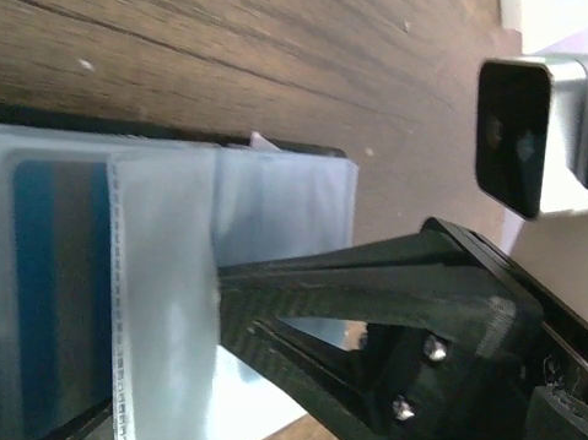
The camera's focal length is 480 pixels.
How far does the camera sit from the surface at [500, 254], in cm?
About 15.9 cm.

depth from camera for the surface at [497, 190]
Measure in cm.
14.4 cm or so.

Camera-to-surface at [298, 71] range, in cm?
Estimated at 17.6 cm.

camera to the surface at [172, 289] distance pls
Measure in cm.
About 11.0 cm.

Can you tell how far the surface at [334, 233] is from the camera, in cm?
Depth: 19.2 cm.

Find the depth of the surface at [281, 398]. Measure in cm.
The surface at [281, 398] sits about 17.2 cm away.

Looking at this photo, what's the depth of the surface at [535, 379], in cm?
Maybe 12.0 cm.

